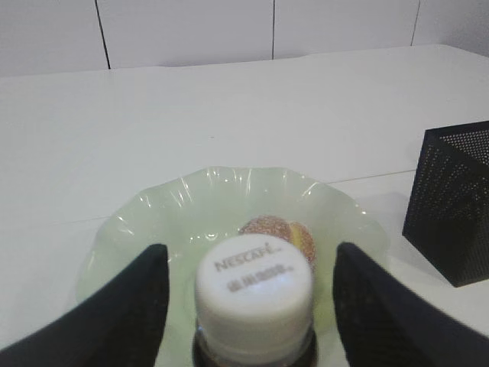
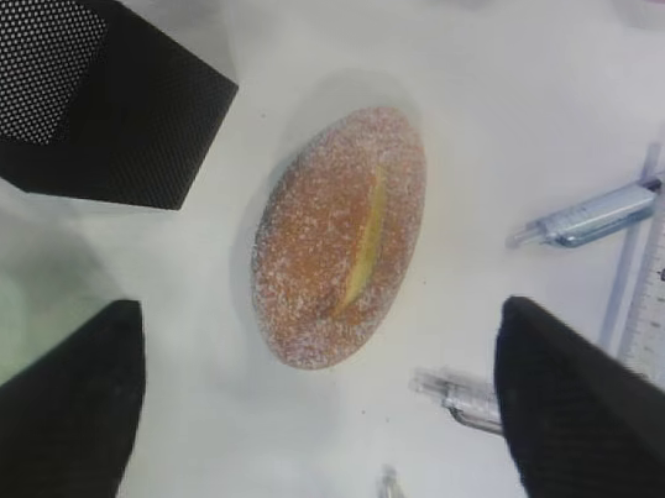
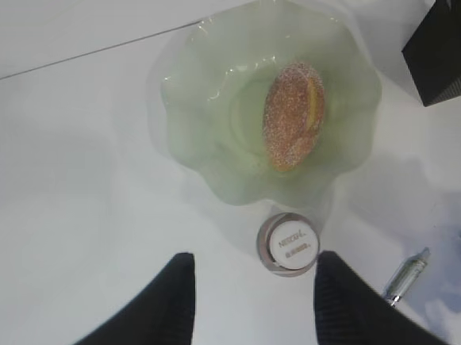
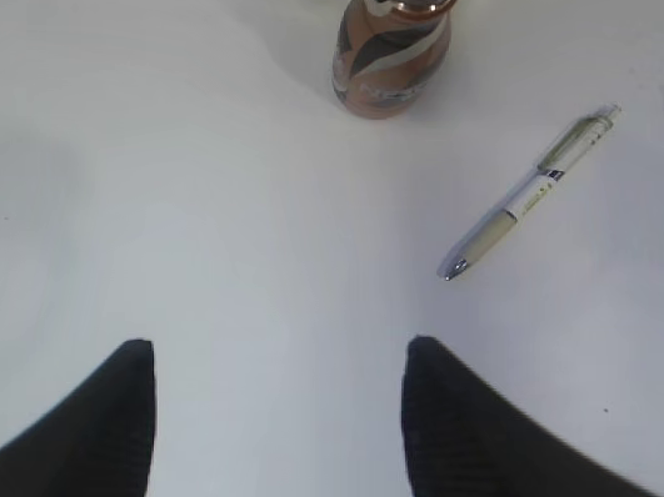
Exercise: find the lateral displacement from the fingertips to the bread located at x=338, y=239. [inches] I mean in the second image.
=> 0.3 inches to the right
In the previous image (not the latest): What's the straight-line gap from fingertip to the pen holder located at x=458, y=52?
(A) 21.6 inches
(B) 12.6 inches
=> (B)
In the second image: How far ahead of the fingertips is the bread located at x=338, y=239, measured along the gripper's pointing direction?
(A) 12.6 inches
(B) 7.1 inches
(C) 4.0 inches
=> (C)
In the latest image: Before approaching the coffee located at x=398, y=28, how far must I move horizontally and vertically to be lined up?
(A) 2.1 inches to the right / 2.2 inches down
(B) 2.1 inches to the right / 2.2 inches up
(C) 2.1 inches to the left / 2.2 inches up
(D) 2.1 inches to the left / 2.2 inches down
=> (B)
